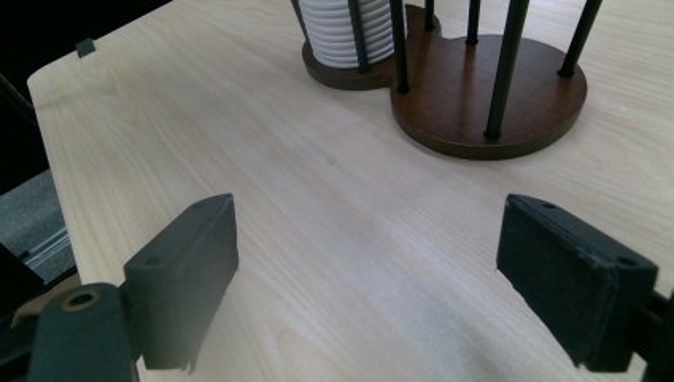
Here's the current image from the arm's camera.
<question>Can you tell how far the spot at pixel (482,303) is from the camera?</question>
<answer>139 mm</answer>
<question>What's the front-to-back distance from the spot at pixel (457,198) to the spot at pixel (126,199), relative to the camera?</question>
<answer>55 mm</answer>
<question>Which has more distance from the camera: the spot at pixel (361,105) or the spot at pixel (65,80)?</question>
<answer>the spot at pixel (65,80)</answer>
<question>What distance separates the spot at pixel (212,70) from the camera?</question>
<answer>311 mm</answer>
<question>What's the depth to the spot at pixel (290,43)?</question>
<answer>311 mm</answer>
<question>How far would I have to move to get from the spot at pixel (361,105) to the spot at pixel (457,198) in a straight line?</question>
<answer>96 mm</answer>
